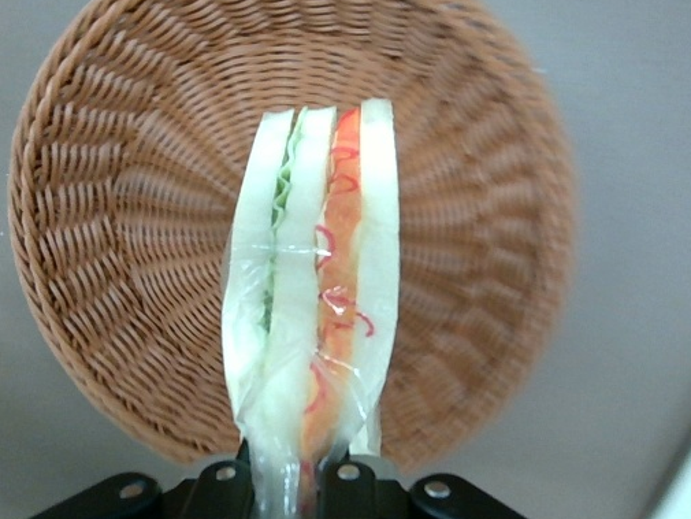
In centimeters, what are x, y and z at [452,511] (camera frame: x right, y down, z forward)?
(2.0, 4.8, 10.1)

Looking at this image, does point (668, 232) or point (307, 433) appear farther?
point (668, 232)

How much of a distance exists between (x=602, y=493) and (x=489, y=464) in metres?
0.080

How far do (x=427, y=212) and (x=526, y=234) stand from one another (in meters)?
0.057

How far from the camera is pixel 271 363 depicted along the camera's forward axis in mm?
140

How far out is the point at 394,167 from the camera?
0.553 ft

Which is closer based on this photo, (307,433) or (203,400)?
(307,433)

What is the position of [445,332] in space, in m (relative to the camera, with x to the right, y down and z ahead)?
(0.059, 0.043, 0.317)

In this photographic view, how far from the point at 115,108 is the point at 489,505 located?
10.86 inches

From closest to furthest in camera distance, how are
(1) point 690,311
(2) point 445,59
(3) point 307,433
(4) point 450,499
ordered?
(4) point 450,499
(3) point 307,433
(2) point 445,59
(1) point 690,311

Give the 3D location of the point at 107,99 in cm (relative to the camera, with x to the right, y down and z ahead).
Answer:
(-12.7, -8.6, 28.2)

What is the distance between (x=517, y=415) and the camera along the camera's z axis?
1.138ft

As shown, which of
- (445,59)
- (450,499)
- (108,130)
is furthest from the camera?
(108,130)

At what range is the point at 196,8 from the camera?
265 mm

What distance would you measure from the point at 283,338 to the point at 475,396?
17.7 centimetres

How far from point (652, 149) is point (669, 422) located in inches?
6.92

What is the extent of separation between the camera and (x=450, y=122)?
291 mm

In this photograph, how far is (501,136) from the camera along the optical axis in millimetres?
268

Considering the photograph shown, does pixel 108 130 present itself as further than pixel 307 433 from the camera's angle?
Yes

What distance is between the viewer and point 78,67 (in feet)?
0.857

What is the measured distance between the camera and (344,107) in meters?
0.293

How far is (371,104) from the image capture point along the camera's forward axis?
0.616ft

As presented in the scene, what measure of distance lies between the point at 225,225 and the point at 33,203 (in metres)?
0.100
